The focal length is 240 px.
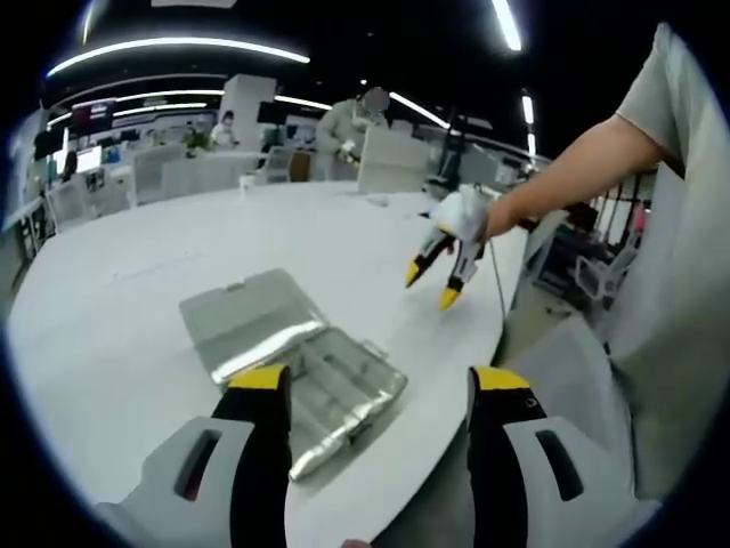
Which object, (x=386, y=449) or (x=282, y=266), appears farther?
(x=282, y=266)

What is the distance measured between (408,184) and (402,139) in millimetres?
353

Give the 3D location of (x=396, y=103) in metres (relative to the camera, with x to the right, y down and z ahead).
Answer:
(0.444, -3.424, 4.262)

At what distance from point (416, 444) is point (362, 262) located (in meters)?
0.420

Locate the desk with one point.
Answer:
[126, 343]

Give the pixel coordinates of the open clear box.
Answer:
(294, 371)

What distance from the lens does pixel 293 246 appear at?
57.2 centimetres

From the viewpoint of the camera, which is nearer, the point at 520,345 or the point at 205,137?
the point at 520,345

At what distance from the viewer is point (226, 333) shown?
0.235 metres

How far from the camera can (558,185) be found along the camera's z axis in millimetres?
275

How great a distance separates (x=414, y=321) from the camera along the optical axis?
409 millimetres

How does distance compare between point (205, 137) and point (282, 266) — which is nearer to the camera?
point (282, 266)

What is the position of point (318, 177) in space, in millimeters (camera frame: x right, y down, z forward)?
(-375, -590, 1510)

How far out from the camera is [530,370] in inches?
9.56

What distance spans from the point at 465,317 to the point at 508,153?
5.333 meters

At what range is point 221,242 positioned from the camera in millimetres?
512

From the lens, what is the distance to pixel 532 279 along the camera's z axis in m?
2.687

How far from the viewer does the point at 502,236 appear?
1114mm

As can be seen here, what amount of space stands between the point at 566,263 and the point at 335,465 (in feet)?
10.362
